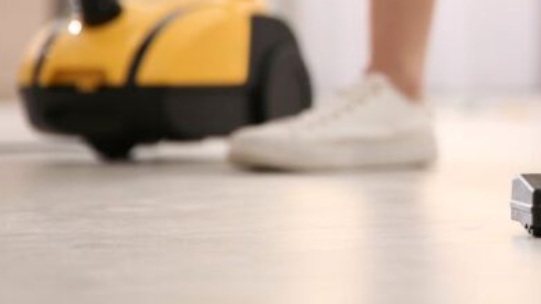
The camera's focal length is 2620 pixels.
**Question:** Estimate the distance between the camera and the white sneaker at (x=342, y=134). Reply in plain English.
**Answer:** Along the camera's viewing axis, the white sneaker at (x=342, y=134) is 2.64 meters out.

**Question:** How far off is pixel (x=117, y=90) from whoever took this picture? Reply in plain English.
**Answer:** From the lens, pixel (x=117, y=90) is about 2.91 meters away.

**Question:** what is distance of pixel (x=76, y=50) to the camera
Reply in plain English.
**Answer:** From where the picture was taken, pixel (x=76, y=50) is about 2.94 meters away.

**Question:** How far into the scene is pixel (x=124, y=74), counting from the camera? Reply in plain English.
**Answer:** The photo places pixel (x=124, y=74) at a depth of 2.91 meters.

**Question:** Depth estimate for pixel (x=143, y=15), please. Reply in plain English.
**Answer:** Pixel (x=143, y=15) is at a depth of 2.97 meters.

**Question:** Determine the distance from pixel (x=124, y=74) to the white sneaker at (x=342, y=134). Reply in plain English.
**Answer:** The distance of pixel (x=124, y=74) from the white sneaker at (x=342, y=134) is about 0.38 meters.

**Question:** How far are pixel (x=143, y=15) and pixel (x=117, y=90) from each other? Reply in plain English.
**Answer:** The segment joining pixel (x=143, y=15) and pixel (x=117, y=90) has a length of 0.10 meters.

